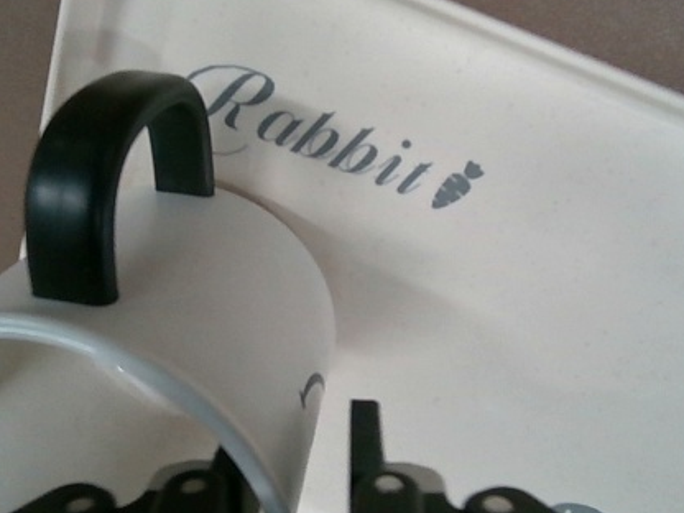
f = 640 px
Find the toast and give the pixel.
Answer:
No toast in view, so I can't say.
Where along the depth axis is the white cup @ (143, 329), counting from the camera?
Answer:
Approx. 11.5 cm
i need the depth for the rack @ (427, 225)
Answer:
This photo doesn't show any rack.
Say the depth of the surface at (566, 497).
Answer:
Approx. 21.5 cm
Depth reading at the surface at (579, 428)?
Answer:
Approx. 20.3 cm
